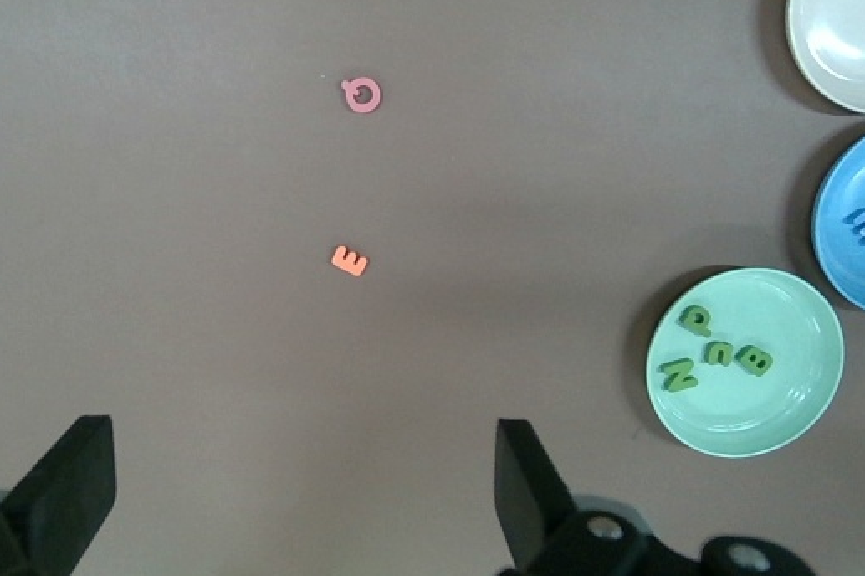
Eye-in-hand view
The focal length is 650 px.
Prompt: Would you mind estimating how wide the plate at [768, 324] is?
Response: Around 0.191 meters

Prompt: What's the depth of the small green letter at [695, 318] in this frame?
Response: Around 0.650 meters

